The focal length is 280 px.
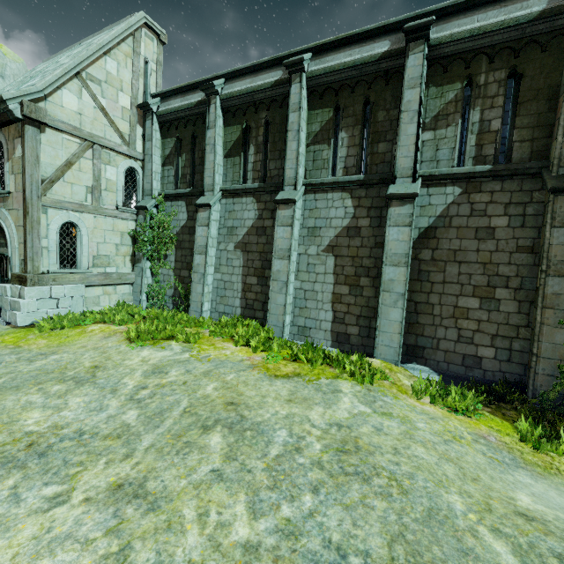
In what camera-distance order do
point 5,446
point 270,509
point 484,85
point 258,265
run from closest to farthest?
1. point 270,509
2. point 5,446
3. point 484,85
4. point 258,265

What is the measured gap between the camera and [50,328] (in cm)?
955

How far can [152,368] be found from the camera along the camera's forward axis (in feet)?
22.1

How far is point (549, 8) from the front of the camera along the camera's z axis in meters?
6.75

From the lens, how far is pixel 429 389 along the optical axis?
6578 millimetres

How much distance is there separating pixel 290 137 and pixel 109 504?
1028cm

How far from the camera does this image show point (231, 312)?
11266 mm

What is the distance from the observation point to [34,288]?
9773 millimetres

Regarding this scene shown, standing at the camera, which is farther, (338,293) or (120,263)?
(120,263)

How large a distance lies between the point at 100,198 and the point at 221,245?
5494 mm

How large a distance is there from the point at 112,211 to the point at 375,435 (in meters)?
13.0

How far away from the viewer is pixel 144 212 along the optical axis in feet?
42.7

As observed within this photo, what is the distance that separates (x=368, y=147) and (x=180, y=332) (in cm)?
839

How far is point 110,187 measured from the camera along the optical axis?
12.2 meters

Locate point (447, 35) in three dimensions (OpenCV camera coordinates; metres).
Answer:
(4.51, -6.73, 7.70)

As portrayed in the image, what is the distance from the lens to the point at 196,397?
5352 millimetres

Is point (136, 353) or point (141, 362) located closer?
point (141, 362)

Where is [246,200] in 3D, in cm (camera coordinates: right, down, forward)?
(-142, -323, 1119)

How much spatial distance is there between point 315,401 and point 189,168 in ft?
37.1

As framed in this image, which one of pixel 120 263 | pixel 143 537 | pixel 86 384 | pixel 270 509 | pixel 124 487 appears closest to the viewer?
pixel 143 537

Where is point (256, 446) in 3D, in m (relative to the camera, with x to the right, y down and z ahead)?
(-0.36, 2.33, 3.99)

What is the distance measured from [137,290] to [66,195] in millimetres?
4641

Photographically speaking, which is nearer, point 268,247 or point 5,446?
point 5,446
